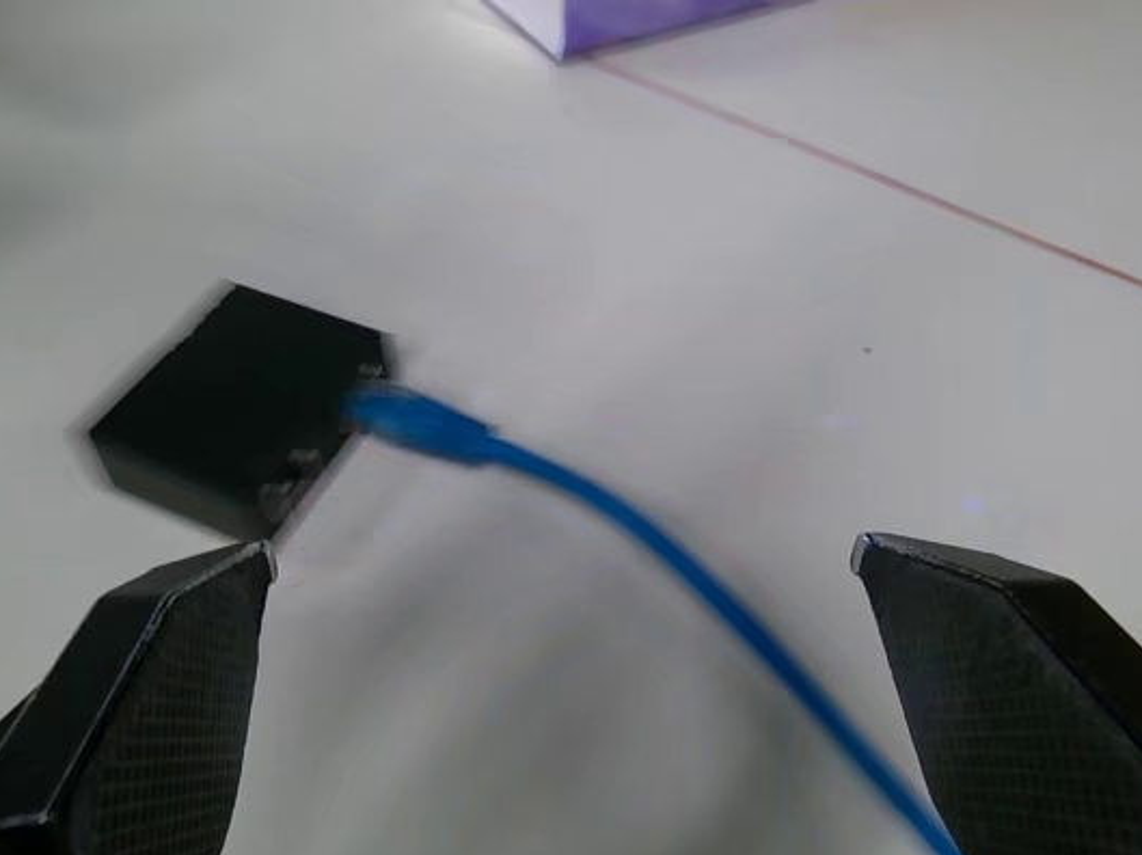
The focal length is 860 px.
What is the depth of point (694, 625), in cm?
16.0
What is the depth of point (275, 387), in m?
0.182
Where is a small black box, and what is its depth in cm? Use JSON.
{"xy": [225, 432], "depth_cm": 17.5}
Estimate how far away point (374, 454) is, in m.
0.187
